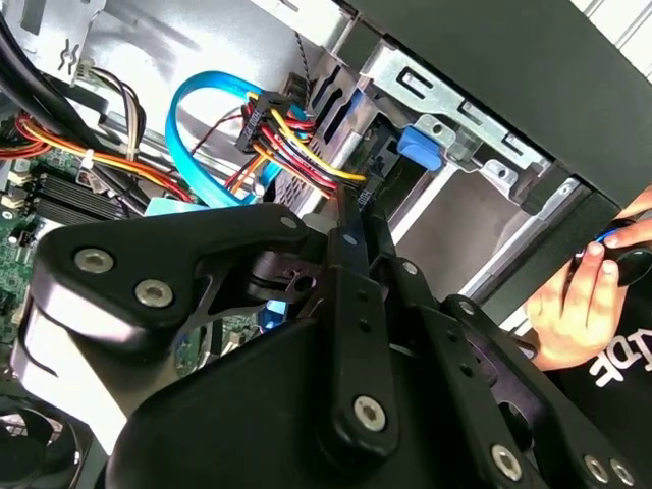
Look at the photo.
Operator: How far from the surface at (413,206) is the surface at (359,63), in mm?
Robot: 67 mm
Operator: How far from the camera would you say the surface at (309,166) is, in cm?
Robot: 16.5 cm
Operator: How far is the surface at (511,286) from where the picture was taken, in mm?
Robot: 174 mm
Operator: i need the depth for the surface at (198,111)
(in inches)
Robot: 11.1 in
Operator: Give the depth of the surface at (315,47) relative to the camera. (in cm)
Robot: 26.6 cm
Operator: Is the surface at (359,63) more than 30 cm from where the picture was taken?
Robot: no
